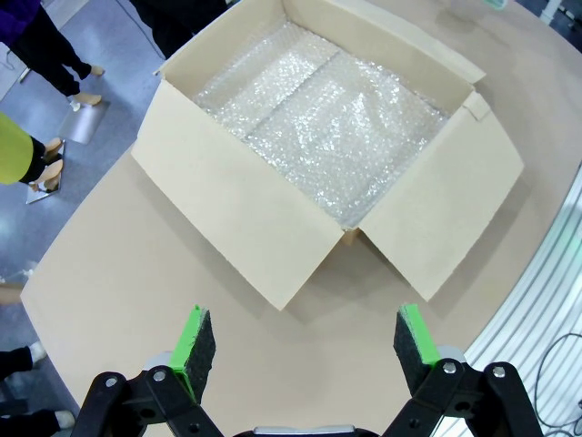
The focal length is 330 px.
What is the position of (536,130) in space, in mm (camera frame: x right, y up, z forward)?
(412, 155, 427)

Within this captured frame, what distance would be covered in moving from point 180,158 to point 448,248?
357mm

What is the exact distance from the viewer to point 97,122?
1700 mm

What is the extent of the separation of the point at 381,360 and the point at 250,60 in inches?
19.77

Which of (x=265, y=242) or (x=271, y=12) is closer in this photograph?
(x=265, y=242)

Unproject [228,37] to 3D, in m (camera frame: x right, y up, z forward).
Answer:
(-0.101, 0.303, 0.475)

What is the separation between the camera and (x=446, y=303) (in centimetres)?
39.3

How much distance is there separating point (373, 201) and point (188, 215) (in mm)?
243

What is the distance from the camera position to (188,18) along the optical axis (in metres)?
0.979

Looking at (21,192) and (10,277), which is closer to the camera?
(10,277)

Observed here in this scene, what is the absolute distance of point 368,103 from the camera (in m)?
0.463

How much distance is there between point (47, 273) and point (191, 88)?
0.423 metres

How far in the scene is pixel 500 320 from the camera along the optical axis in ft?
1.231

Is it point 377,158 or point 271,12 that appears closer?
point 377,158

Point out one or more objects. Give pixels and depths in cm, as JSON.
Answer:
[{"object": "open cardboard box", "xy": [246, 205], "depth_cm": 38.1}]

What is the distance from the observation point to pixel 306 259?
1.164ft

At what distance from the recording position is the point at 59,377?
1384 mm

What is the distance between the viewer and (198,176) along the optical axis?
408 millimetres
